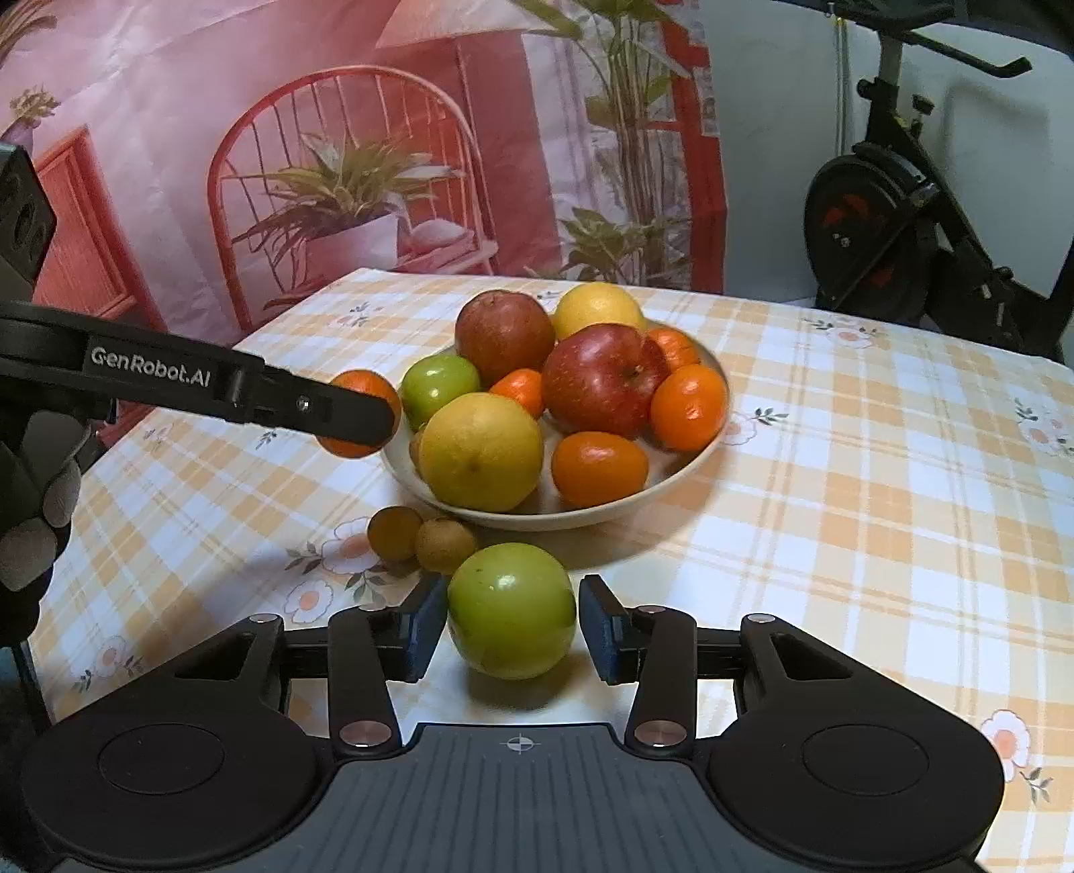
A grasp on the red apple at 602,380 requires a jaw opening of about 2.1 in.
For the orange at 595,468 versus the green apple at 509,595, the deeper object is the orange.
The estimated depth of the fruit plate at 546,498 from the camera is 9.4 in.
